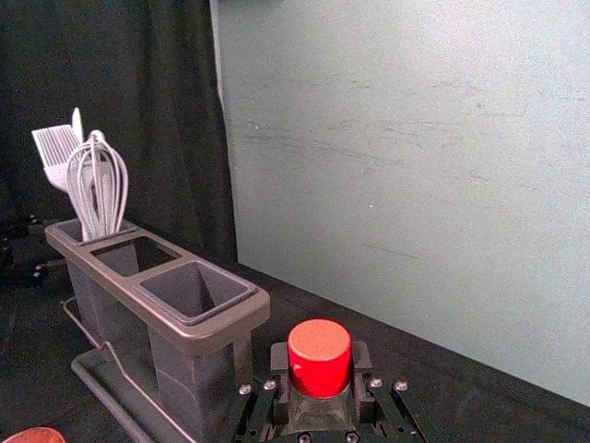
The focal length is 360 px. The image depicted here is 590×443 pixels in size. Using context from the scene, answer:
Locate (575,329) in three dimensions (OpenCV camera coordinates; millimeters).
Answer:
(466, 178, 596)

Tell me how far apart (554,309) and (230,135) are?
80.4cm

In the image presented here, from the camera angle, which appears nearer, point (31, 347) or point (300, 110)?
point (31, 347)

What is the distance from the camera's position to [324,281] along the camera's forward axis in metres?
0.913

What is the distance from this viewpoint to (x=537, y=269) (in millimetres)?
605

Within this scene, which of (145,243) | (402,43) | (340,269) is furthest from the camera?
(340,269)

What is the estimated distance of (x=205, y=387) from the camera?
212 mm

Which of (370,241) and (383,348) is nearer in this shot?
(383,348)

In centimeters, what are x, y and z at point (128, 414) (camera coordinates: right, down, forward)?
(-14.7, 17.1, 31.9)

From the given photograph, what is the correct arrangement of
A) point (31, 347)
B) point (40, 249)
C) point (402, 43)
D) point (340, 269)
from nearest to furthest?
point (31, 347) → point (402, 43) → point (40, 249) → point (340, 269)

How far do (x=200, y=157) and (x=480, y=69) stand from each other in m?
0.672

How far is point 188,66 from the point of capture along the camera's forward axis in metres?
0.880

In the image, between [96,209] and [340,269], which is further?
[340,269]

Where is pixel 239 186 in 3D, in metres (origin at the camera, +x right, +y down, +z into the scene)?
(-0.153, -0.098, 1.010)

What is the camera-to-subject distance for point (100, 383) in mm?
352

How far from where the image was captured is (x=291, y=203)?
2.971 feet

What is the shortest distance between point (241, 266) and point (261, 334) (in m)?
0.173

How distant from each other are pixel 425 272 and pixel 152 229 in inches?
22.33

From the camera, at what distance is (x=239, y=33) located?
2.783 feet

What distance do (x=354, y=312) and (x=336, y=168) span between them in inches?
15.63

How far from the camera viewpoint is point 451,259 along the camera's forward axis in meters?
0.694

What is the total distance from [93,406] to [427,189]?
23.85 inches

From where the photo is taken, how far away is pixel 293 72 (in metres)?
0.788
